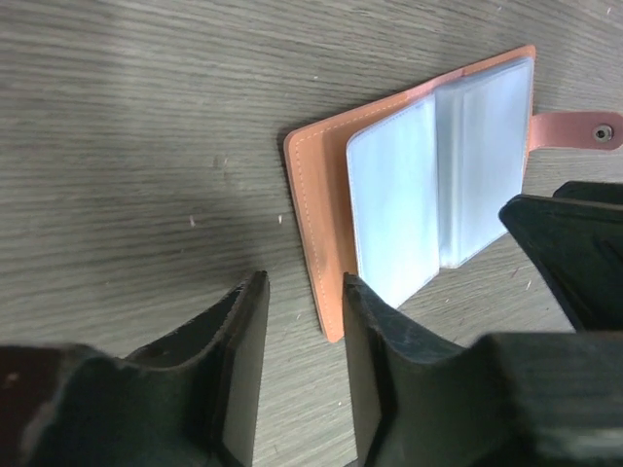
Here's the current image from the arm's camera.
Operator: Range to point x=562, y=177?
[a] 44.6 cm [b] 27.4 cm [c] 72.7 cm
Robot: b
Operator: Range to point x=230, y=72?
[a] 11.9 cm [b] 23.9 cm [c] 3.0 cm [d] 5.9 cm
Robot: a
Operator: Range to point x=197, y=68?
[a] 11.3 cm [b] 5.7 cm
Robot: a
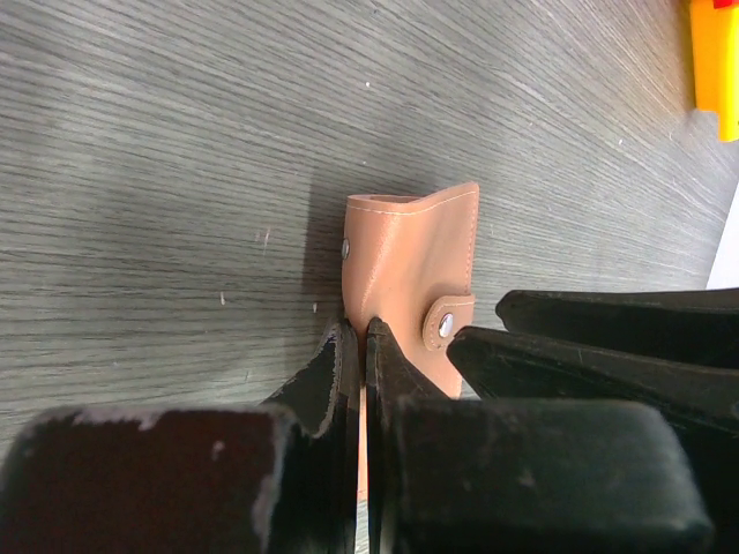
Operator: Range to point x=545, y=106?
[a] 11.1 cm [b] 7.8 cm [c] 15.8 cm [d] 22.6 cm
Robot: d
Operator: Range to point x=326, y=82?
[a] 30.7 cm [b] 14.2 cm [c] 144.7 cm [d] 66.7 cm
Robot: b
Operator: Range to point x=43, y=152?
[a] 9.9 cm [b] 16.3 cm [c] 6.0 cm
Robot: a
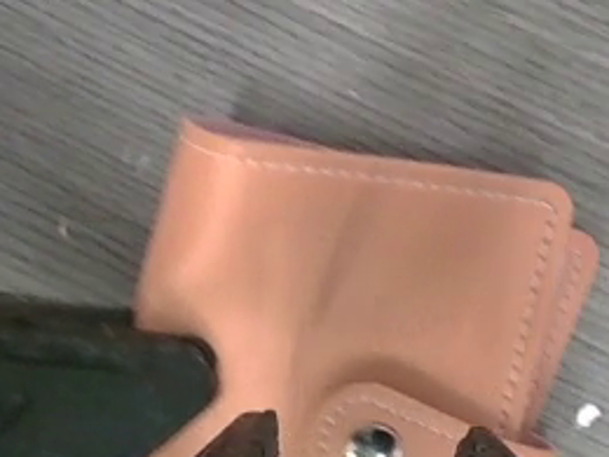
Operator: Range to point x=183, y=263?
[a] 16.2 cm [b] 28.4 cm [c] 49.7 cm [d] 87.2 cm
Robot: a
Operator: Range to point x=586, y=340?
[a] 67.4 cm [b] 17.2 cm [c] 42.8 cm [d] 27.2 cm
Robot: b
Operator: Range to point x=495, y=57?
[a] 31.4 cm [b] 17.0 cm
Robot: b
